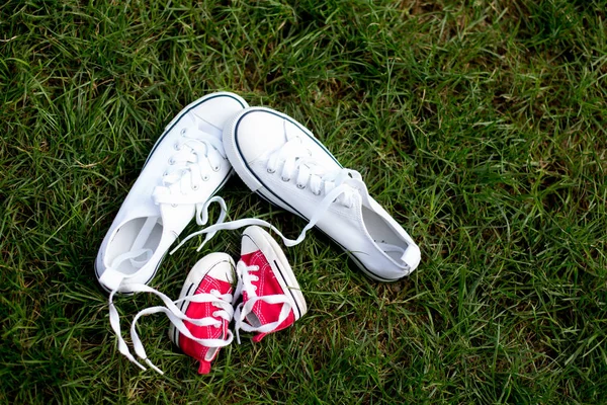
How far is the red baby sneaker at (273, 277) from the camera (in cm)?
103.5
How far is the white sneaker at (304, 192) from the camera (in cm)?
105.0
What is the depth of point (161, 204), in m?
1.036
